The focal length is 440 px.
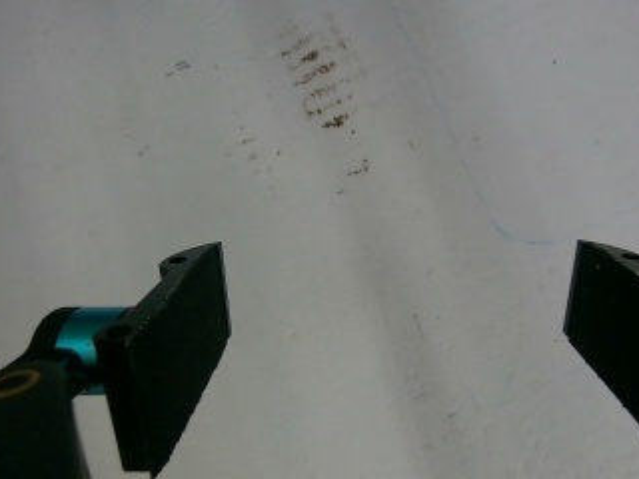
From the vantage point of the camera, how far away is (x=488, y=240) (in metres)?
0.249

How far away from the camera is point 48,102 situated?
0.281 metres

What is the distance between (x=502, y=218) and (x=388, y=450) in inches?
5.84

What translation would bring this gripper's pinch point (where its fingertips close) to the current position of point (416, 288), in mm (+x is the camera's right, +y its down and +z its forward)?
(40, 22, 138)

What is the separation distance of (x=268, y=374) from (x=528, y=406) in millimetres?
149

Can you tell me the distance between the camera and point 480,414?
239mm

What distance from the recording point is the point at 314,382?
248mm

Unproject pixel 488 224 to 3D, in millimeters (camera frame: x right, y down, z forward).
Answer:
(100, -9, 250)

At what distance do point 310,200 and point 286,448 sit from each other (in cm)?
14.2

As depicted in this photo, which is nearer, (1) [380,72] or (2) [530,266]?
(2) [530,266]

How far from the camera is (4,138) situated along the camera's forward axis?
0.919ft

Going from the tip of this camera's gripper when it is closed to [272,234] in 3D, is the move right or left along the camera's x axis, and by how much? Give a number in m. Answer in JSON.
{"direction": "left", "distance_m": 0.044}

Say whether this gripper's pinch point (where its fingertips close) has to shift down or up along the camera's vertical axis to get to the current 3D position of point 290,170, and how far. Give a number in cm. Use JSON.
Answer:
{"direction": "up", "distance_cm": 4.8}

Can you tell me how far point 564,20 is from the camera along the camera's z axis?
261 mm

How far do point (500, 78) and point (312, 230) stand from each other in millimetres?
149

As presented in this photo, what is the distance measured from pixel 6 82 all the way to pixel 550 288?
0.355m

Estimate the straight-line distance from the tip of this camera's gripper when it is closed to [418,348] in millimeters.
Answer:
151

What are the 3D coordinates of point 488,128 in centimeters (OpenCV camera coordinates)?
(10.3, -6.7, 25.6)

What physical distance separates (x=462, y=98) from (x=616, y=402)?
0.650 feet

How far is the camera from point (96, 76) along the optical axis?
280mm

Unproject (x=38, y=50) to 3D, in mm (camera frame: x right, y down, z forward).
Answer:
(-176, -119, 285)

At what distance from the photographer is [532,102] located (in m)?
0.256

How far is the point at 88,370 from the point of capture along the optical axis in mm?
74

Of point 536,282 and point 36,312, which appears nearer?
point 536,282

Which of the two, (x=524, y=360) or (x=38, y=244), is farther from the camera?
(x=38, y=244)
